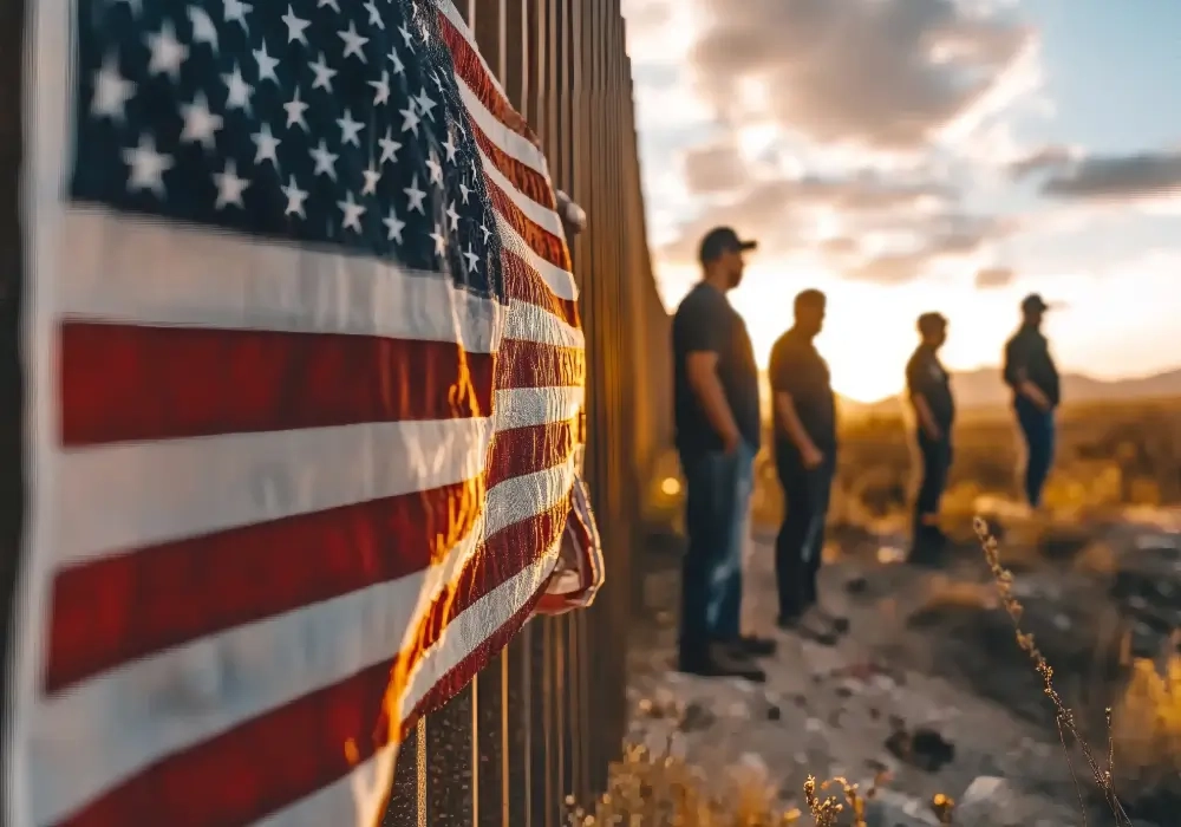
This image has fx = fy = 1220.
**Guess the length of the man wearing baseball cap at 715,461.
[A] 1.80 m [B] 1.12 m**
A

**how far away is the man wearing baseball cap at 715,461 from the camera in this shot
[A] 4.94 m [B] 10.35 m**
A

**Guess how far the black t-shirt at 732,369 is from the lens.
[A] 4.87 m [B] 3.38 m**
A

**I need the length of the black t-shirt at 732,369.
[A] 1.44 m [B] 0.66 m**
B

